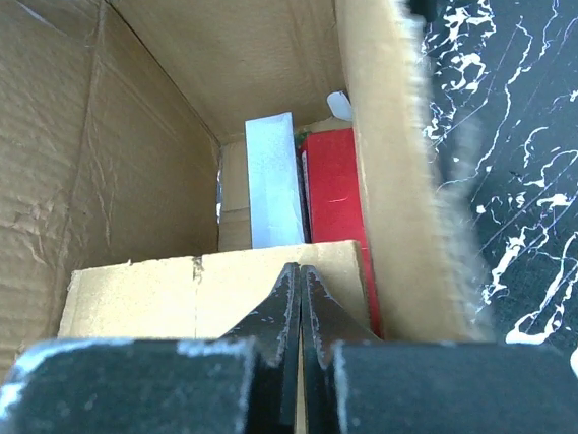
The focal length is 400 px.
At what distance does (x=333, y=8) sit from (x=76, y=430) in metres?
0.276

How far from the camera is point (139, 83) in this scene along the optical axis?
26.9cm

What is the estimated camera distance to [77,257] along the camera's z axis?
0.201 m

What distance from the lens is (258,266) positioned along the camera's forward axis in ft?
0.543

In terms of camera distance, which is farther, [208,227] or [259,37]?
[208,227]

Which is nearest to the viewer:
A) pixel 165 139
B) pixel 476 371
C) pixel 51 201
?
pixel 476 371

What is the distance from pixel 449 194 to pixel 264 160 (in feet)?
0.503

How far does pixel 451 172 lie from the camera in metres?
0.328

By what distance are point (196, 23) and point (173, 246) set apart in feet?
0.494

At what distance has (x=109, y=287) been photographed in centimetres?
18.5

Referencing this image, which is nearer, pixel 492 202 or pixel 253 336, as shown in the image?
pixel 253 336

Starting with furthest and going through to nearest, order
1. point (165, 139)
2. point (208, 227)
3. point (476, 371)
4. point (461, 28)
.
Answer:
point (461, 28), point (208, 227), point (165, 139), point (476, 371)

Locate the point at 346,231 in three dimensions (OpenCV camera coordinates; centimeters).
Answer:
(4.0, 1.0, 27.6)

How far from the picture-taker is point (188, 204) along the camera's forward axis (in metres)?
0.314

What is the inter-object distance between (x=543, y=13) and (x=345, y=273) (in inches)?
13.89

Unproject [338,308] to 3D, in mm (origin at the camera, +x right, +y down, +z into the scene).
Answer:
(13, 23, 101)

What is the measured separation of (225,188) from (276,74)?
11.6 cm

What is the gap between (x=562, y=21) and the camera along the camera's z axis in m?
0.342

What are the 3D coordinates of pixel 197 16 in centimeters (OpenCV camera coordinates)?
(-5.8, -12.8, 25.7)

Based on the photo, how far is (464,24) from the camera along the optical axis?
37.4cm

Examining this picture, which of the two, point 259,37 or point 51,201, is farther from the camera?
point 259,37

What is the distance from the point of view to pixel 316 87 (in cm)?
31.9
